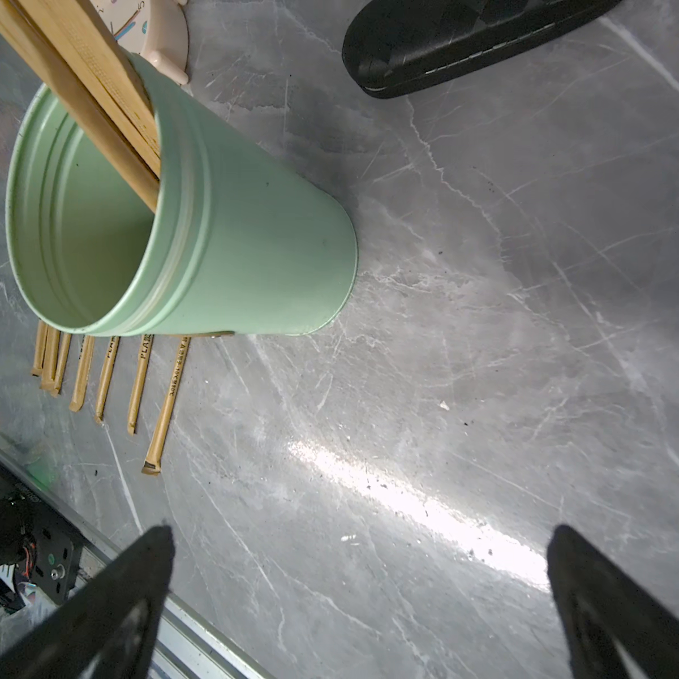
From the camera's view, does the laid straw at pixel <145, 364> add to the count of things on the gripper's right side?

no

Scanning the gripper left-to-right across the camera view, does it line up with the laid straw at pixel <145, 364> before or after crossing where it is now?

before

